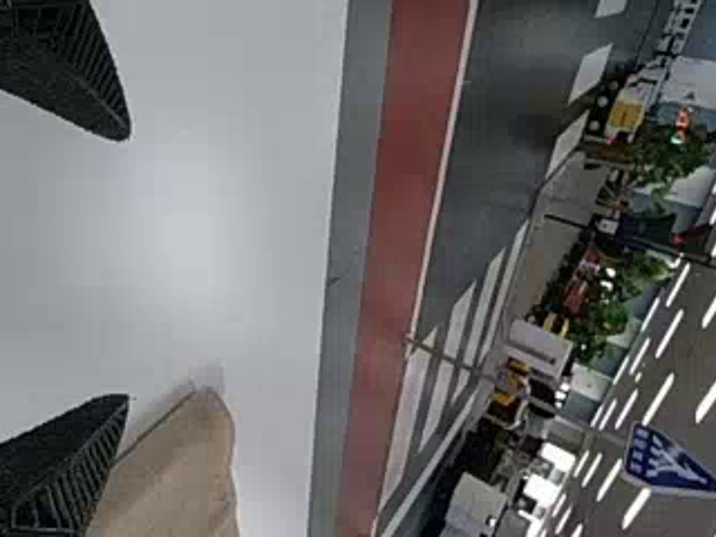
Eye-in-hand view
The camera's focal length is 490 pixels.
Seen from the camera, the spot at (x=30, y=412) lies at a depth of 30.2 cm.
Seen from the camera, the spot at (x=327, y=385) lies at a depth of 276.3 cm.
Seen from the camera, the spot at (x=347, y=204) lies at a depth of 221.0 cm.
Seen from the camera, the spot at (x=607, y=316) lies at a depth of 1076.9 cm.
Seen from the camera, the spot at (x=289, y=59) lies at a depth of 37.3 cm.
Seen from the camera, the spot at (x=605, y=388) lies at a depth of 1278.4 cm.
